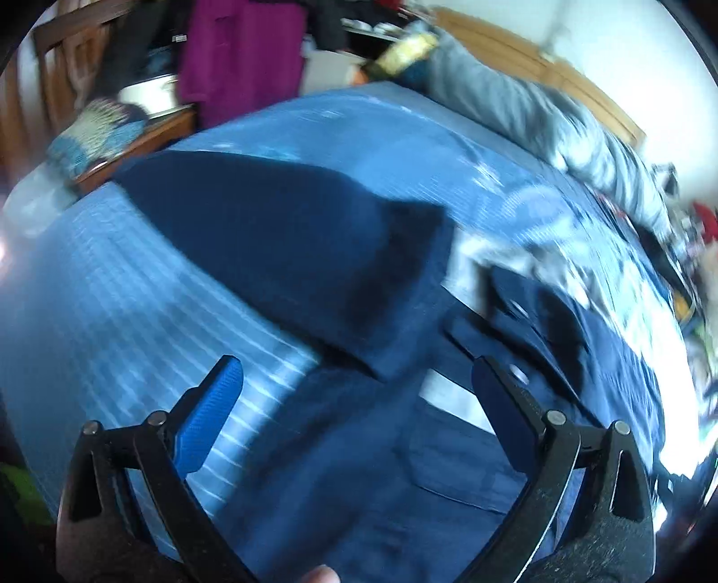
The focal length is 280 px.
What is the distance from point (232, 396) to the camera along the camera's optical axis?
95mm

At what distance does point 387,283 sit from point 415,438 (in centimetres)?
12.9

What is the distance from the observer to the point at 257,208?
256mm

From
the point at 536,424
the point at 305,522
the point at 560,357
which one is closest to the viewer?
the point at 536,424

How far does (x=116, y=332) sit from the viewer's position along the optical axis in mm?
143

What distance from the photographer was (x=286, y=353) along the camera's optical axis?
0.578ft

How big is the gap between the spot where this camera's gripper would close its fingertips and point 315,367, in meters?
0.055

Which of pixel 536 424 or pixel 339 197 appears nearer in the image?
pixel 536 424

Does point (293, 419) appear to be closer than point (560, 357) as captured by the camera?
Yes

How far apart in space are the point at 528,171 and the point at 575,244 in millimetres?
298

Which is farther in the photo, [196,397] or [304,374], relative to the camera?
[304,374]

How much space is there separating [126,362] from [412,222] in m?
0.300

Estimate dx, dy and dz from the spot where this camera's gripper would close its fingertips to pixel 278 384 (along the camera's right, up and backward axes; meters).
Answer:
(-0.047, -0.024, -0.032)

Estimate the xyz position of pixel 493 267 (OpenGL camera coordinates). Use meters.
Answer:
(0.163, 0.027, -0.300)

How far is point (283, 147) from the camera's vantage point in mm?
351

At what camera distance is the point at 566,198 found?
59.5cm

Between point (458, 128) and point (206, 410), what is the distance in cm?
84.6

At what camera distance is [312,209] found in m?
0.269

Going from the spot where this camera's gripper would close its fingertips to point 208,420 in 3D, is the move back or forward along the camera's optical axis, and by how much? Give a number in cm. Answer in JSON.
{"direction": "back", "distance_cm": 5.5}

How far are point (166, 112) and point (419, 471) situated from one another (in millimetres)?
967

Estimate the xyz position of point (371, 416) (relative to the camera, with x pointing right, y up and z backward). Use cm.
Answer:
(1.0, -7.9, -16.1)

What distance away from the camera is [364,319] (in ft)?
0.680

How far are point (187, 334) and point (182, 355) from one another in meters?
0.016

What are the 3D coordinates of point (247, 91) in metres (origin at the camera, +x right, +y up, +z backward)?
(-0.363, 0.670, -0.709)

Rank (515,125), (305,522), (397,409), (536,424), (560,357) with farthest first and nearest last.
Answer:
(515,125)
(560,357)
(397,409)
(305,522)
(536,424)

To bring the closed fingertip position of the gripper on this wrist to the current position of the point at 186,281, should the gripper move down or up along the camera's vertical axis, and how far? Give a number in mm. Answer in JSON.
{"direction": "up", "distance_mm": 42}

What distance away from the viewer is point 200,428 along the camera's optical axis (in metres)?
0.070
